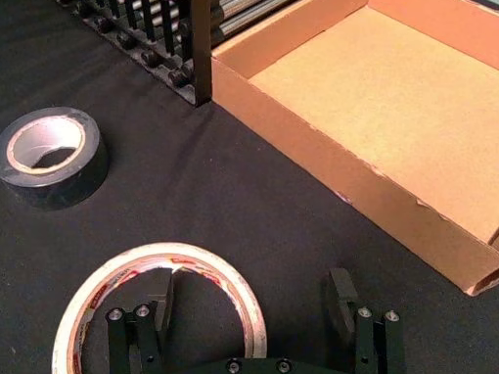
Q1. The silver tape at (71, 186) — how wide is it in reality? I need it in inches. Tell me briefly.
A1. Edge to edge, the silver tape at (71, 186) spans 2.2 inches.

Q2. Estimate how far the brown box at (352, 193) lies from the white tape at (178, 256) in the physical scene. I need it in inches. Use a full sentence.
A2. A straight line from the white tape at (178, 256) to the brown box would be 4.0 inches long.

